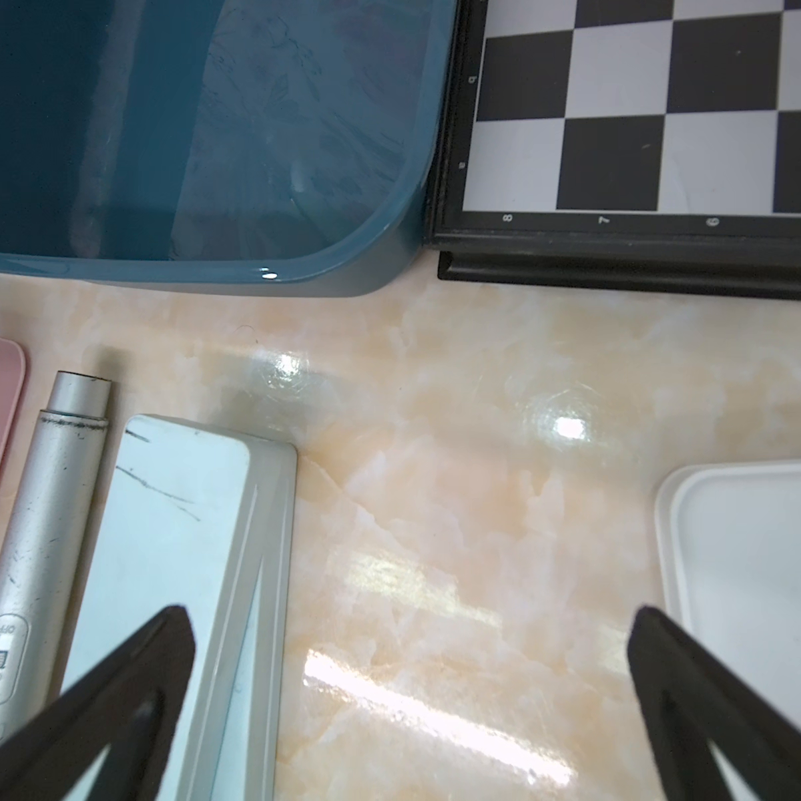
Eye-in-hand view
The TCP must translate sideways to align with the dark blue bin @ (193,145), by 13.0 cm left.
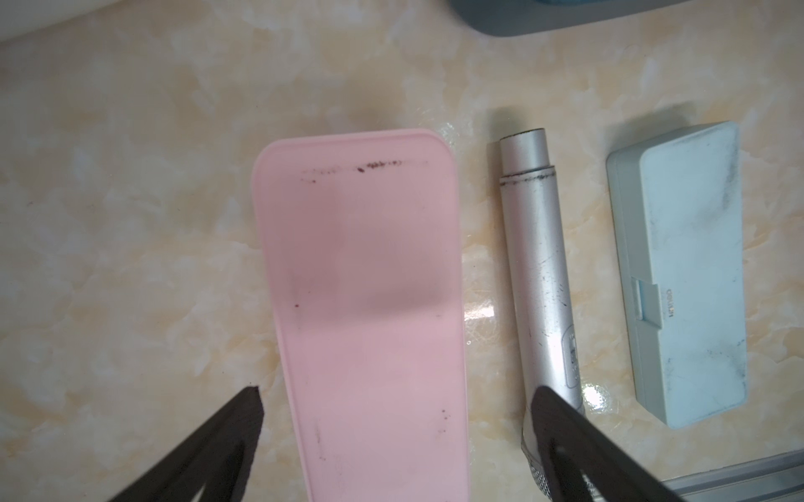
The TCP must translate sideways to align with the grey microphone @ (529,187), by 7.3 cm right.
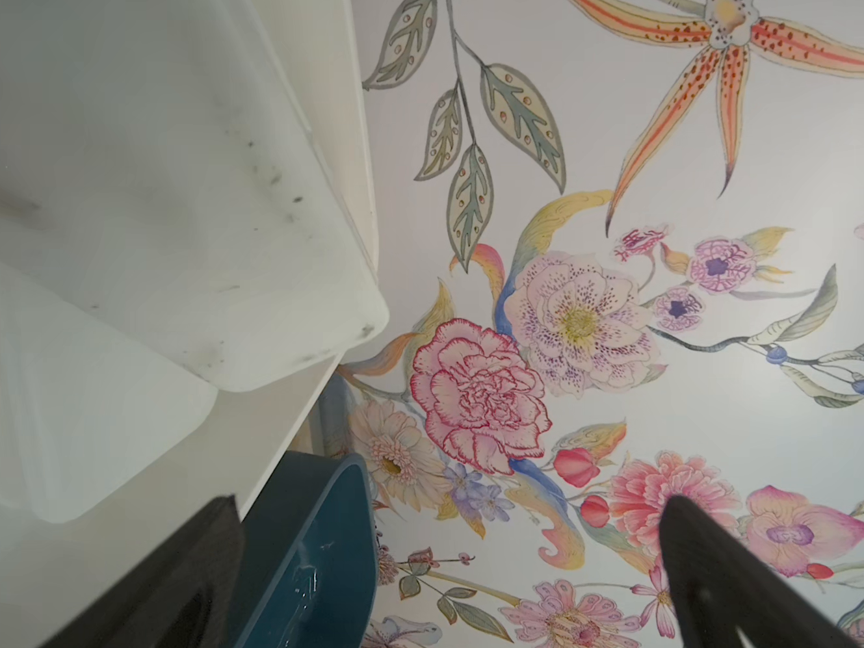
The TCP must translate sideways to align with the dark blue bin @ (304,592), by 14.5 cm left.
